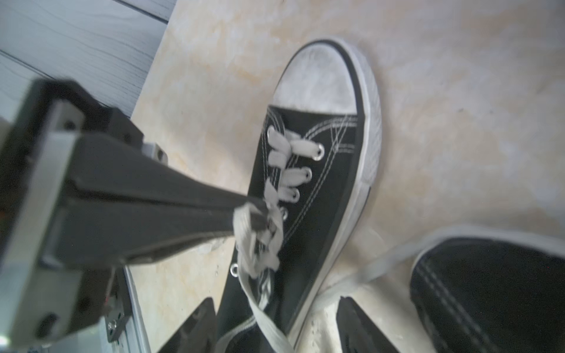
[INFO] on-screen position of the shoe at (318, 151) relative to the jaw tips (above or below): Above
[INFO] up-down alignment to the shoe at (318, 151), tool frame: Up by 5 cm
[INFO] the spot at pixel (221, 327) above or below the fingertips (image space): Below
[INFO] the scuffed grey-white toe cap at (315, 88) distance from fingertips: 12 cm
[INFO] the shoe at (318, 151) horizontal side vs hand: Right
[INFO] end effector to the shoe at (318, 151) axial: 6 cm
